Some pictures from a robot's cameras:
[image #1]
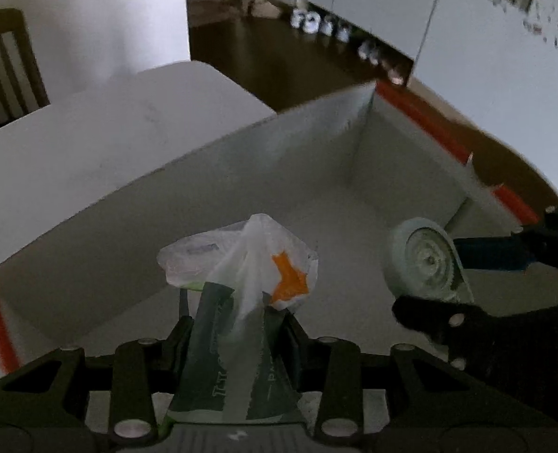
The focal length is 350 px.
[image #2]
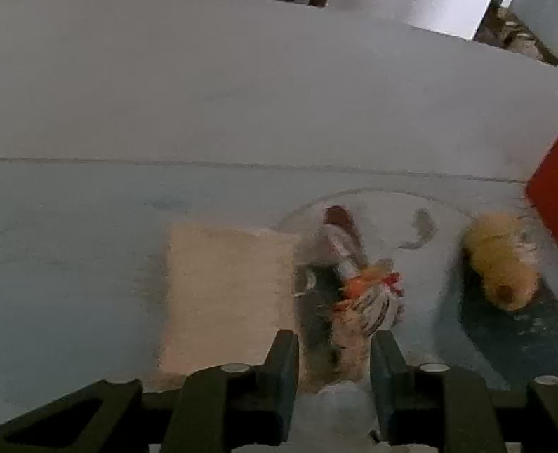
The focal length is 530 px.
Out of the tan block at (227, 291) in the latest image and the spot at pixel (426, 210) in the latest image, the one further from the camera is the spot at pixel (426, 210) in the latest image.
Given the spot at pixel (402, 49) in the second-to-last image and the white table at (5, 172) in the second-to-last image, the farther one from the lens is the spot at pixel (402, 49) in the second-to-last image.
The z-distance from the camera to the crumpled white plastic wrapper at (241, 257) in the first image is 12 cm.
